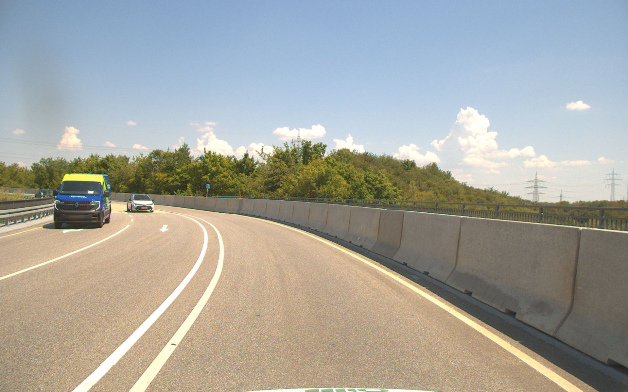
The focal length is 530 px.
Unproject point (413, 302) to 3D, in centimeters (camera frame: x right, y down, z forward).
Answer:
(137, 152, 765)

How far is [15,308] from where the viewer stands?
7.20 meters

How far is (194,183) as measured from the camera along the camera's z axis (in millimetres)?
75875

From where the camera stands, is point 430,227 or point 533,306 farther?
point 430,227

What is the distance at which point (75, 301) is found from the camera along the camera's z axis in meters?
7.80

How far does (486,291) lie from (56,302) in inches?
246

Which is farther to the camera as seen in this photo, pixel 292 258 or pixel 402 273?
pixel 292 258

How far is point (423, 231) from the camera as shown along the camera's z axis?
36.5ft

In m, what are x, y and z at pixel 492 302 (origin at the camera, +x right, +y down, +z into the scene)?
(2.37, 1.43, 7.21)

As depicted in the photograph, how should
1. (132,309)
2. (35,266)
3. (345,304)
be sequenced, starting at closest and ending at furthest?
1. (132,309)
2. (345,304)
3. (35,266)

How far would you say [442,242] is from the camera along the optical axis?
32.8 ft

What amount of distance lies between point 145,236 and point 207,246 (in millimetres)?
4753

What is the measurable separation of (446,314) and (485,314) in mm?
489

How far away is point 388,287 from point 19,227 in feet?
66.2

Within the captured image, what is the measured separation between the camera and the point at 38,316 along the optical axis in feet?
21.8

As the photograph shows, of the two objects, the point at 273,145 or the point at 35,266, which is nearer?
the point at 35,266

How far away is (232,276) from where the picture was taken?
1002 centimetres

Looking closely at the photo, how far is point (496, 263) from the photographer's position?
7616 millimetres

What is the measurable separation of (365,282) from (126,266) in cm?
556

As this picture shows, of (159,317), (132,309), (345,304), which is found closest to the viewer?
(159,317)

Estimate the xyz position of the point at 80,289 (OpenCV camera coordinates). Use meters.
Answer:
(-3.92, 1.52, 8.66)

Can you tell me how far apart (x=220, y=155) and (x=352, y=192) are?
41327mm

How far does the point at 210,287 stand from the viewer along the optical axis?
8.76 metres
